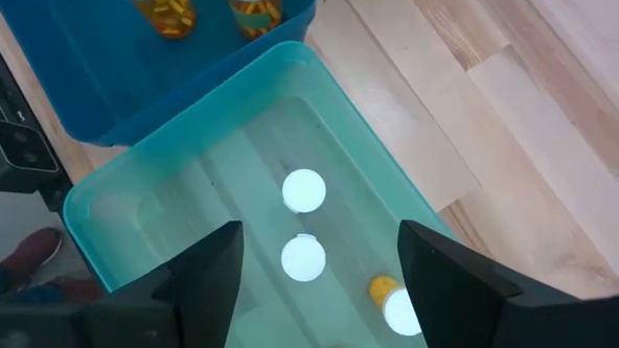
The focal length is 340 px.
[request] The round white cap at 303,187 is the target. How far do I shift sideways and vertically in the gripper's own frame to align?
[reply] 0.001 m left / 0.021 m down
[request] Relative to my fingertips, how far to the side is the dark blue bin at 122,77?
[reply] 0.150 m left
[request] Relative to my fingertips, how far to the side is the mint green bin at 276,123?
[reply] 0.019 m left
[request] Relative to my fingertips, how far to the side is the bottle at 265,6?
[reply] 0.026 m left
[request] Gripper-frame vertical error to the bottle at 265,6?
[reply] 0.084 m up
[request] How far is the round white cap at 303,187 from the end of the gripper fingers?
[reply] 0.093 m
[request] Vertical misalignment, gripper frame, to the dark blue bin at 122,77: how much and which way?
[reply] 0.034 m up
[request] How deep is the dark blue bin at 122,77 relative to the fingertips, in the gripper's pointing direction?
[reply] 0.200 m
